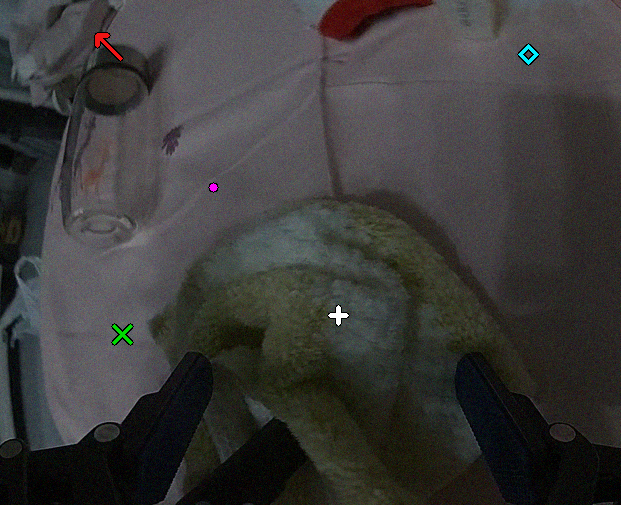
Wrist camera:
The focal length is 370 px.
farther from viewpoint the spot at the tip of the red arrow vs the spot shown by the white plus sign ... spot at the tip of the red arrow
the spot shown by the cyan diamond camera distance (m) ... 0.12
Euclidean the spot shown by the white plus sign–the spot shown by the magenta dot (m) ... 0.13
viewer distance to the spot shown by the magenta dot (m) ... 0.21
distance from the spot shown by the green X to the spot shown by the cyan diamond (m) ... 0.29
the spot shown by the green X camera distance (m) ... 0.23
